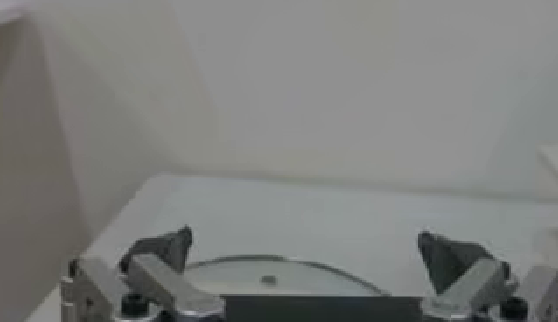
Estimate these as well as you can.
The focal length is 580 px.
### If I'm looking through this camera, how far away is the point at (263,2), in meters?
around 0.620 m

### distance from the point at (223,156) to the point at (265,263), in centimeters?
around 19.7 cm

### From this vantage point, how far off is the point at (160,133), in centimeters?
around 70.5 cm

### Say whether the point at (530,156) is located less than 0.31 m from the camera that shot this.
no

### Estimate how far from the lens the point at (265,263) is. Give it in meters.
around 0.539 m

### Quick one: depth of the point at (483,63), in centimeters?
around 60.9 cm

